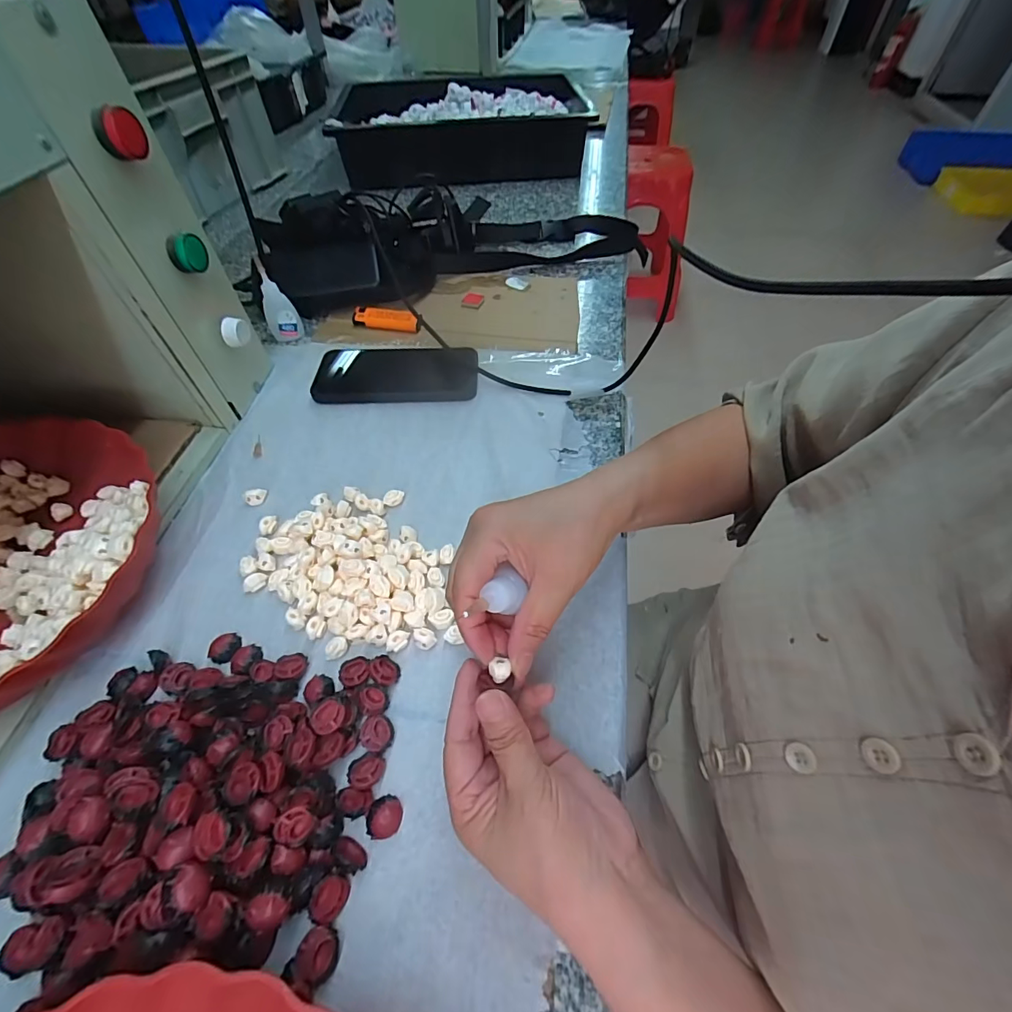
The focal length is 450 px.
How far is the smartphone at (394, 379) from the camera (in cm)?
47.0
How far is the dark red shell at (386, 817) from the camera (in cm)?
24.8
